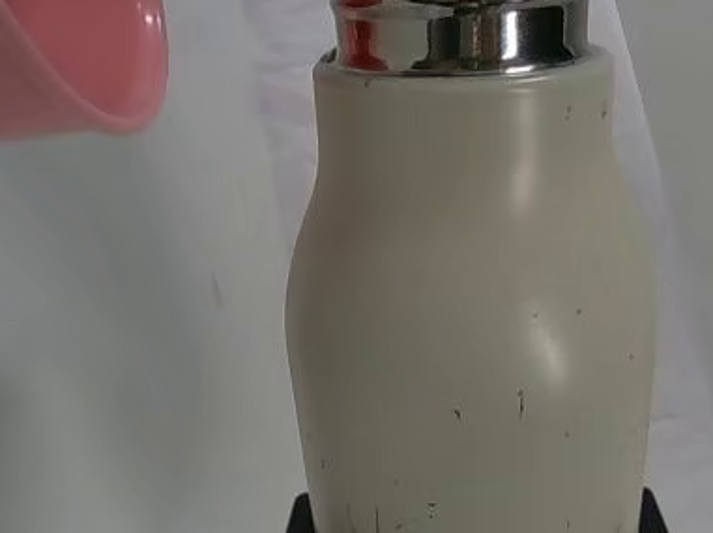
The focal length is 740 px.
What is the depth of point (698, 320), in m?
0.817
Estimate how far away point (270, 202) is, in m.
0.532
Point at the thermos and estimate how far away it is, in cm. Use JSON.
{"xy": [478, 374], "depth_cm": 11.7}
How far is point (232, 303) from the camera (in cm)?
40.9
